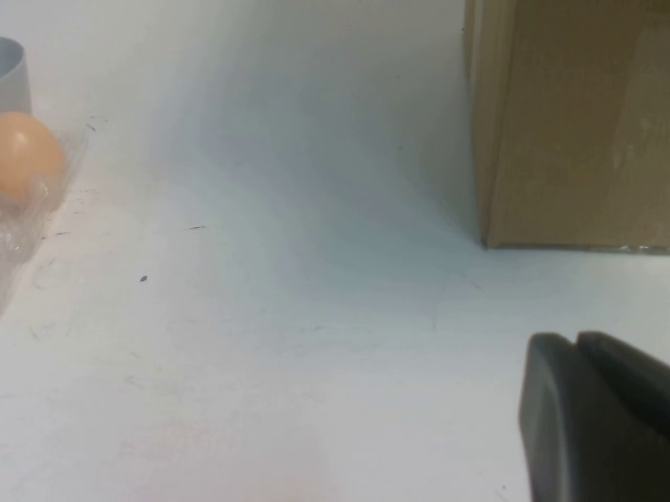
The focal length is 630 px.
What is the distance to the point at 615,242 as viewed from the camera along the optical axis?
31.2cm

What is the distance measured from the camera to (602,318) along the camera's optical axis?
11.02 inches

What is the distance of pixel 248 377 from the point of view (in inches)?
10.81

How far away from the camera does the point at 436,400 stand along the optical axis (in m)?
0.256

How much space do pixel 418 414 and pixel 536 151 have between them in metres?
0.133

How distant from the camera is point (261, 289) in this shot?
12.48 inches

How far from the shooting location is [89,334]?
30.5cm

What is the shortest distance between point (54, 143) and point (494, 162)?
26.0 cm

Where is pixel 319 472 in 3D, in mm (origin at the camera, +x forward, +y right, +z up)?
(238, -3, -80)

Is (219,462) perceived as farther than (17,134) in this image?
No

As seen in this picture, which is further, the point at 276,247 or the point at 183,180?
the point at 183,180

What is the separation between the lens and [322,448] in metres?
0.245

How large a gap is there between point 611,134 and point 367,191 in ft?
0.448

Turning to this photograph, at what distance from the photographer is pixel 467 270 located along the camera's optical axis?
0.313 meters

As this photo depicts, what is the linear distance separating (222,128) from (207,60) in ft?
0.368

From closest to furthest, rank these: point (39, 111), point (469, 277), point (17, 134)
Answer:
1. point (469, 277)
2. point (17, 134)
3. point (39, 111)

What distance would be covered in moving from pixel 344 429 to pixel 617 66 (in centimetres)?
18.8

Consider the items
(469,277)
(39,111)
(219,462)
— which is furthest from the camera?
(39,111)

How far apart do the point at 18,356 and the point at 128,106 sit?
237 mm

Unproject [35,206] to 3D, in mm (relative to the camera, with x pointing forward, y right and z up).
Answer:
(368, -168, 30)

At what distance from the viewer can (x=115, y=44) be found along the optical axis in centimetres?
56.2

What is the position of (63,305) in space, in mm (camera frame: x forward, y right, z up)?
(321, -132, -24)
